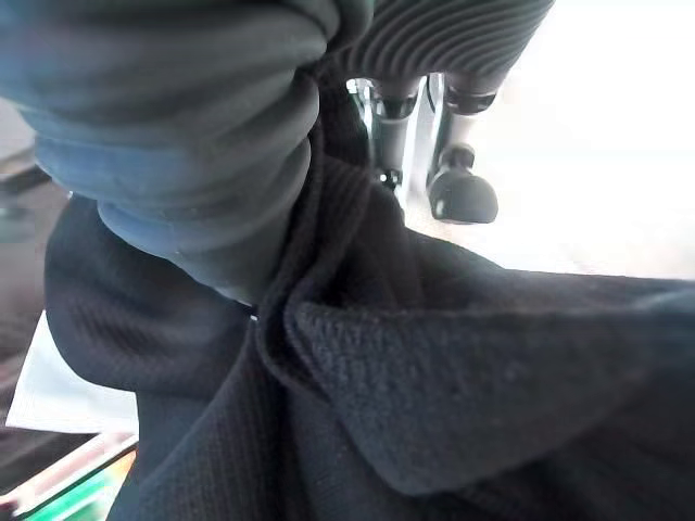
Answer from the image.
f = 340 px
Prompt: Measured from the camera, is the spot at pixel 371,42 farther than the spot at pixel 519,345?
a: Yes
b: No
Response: a

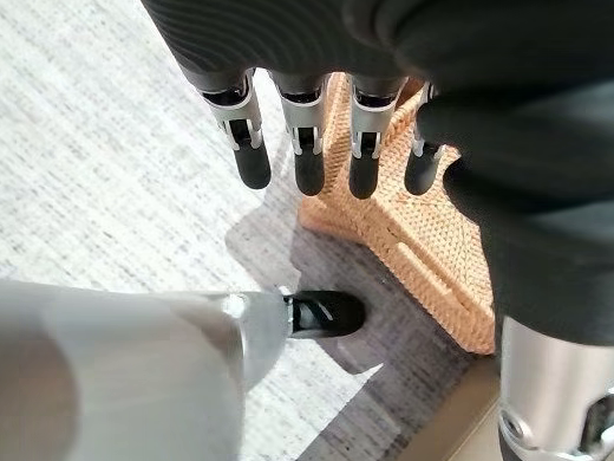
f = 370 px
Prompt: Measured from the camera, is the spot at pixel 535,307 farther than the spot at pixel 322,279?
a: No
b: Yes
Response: a

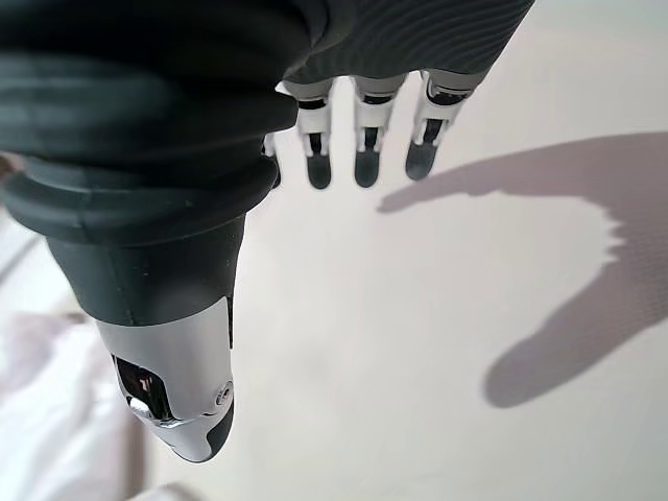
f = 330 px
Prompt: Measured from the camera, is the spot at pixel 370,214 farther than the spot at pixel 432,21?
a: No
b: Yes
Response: b

